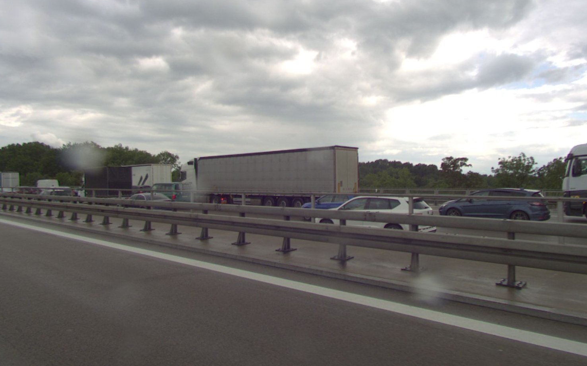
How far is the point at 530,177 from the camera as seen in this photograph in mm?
63317

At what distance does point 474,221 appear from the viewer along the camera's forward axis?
534 centimetres

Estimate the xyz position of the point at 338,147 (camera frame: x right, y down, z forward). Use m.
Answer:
(2.62, -1.96, 22.68)

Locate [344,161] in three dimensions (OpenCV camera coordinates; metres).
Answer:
(2.98, -1.20, 22.96)

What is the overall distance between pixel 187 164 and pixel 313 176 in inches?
537

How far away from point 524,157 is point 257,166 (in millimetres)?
57360

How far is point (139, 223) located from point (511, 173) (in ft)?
217

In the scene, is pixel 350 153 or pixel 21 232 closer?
pixel 21 232

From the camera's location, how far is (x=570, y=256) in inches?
176

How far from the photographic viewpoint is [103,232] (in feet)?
37.4

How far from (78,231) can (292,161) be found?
14740mm

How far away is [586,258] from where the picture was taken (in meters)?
4.33

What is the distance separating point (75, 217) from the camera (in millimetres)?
16263

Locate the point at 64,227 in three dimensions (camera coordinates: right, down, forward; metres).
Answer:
(-7.53, 1.41, 13.20)

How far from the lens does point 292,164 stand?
25.1 metres

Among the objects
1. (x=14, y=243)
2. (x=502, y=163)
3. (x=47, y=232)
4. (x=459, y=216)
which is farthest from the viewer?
(x=502, y=163)

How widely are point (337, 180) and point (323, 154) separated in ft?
5.90

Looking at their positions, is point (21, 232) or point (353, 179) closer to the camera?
point (21, 232)

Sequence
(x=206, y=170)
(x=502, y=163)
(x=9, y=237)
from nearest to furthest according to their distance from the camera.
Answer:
(x=9, y=237)
(x=206, y=170)
(x=502, y=163)

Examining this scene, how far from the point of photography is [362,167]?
2452 cm

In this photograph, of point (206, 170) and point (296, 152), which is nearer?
point (296, 152)

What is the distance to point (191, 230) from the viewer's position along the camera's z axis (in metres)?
11.0

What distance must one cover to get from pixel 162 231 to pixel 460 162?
1855 inches
